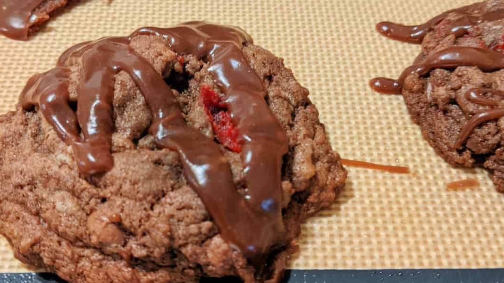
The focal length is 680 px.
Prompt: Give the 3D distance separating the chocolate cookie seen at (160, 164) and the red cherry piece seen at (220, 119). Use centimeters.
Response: It's about 1.7 cm.

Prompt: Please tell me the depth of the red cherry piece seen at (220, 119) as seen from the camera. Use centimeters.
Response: About 14.9 cm from the camera.

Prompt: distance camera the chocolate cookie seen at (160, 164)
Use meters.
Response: 0.142 m from the camera.

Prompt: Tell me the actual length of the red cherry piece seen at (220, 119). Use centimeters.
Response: About 1.7 cm.

